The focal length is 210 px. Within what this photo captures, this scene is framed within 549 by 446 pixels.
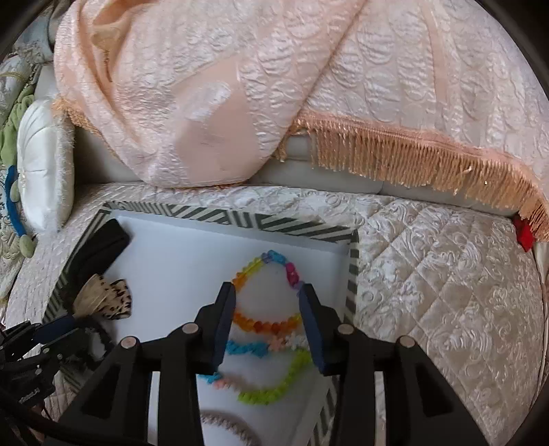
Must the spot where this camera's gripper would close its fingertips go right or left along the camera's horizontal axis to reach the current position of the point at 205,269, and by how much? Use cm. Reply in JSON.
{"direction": "left", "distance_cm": 5.7}

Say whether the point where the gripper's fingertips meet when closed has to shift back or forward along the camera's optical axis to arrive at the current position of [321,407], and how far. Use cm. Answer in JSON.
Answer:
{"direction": "back", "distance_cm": 3.6}

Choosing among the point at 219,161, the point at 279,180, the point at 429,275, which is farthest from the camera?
the point at 279,180

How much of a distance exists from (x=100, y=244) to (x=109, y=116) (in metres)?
0.175

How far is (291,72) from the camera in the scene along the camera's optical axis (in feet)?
0.392

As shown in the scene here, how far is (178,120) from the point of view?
0.192m

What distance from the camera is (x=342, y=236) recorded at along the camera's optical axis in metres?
0.155

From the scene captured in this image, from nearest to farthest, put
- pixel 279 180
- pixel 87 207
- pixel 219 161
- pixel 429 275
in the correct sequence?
pixel 429 275 → pixel 219 161 → pixel 279 180 → pixel 87 207

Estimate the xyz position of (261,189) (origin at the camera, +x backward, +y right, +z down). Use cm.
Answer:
(-24.4, -0.4, -5.3)

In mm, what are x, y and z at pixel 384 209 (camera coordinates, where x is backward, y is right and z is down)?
(-195, 125, -27)

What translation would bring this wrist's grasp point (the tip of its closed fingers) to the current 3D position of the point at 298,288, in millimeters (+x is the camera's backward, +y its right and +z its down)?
(-33, 25, 6)

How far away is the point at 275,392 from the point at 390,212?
196mm

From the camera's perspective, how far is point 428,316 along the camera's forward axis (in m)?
0.124

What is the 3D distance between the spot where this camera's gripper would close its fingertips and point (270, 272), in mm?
46

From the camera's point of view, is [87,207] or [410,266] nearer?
[410,266]

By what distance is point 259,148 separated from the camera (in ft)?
0.594

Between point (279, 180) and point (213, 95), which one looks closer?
point (213, 95)

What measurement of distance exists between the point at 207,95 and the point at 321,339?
8.17 inches

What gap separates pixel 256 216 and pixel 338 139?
9.8 centimetres

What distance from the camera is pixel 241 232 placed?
0.637ft

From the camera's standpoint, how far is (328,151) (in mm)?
174

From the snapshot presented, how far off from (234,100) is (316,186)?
0.412 ft

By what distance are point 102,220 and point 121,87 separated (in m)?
0.203

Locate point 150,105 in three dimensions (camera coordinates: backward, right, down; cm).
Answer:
(-20.5, -14.9, -16.8)

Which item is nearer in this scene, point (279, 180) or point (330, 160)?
point (330, 160)

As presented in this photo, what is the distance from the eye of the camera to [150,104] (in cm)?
20.4

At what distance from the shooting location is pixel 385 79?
0.105m
